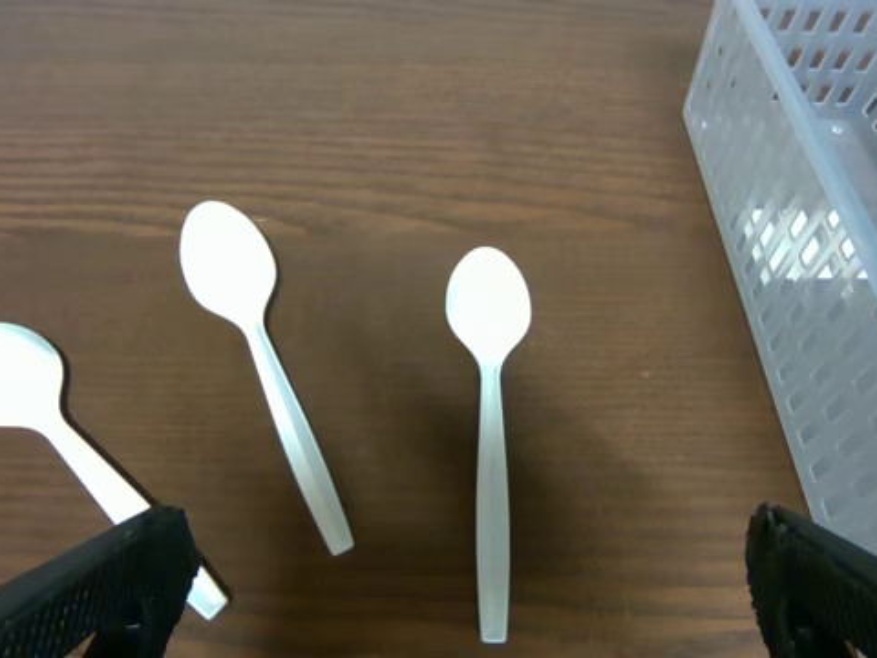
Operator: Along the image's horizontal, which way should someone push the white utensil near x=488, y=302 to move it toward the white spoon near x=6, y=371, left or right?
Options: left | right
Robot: left
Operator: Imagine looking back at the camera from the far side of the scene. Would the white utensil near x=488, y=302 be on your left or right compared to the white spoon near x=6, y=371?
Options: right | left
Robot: left
